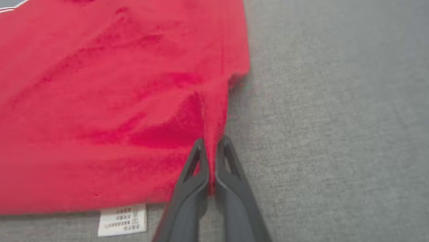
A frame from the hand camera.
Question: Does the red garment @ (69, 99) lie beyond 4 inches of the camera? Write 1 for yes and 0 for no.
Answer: 1

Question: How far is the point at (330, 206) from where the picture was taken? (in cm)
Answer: Its depth is about 9.7 centimeters.

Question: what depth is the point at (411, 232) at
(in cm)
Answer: I'd estimate 8.4 centimeters.

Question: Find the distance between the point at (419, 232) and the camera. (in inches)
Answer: Its depth is about 3.3 inches.

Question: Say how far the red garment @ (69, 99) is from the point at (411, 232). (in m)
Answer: Around 0.193 meters, point to point.

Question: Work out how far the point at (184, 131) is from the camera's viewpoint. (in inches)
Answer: Maybe 4.6 inches.

